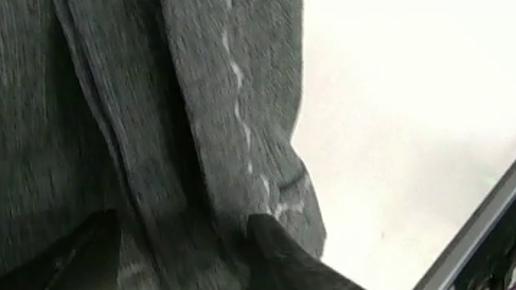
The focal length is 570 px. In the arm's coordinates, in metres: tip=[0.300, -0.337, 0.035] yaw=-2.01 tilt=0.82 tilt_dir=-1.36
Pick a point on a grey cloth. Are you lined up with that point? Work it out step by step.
Grey cloth: pixel (19, 15)
Going straight down, the gripper lands at: (182, 221)
Gap right in the picture ≈ -0.031 m
Gap up in the picture ≈ 0.056 m
Picture right, in the arm's axes = (cos(yaw), sin(yaw)) = (cos(-2.01), sin(-2.01)) = (-0.425, -0.905)
Picture up, in the arm's axes = (-sin(yaw), cos(yaw)) = (0.905, -0.425)
Move = gap right * picture right + gap up * picture up = -0.031 * (-0.425, -0.905) + 0.056 * (0.905, -0.425) = (0.064, 0.004) m
Target = tip + move = (0.300, -0.337) + (0.064, 0.004) = (0.364, -0.333) m
Length of the move = sqrt(0.064^2 + 0.004^2) = 0.064 m
Lined up (within 0.02 m)? 0.064 >= 0.02, so no
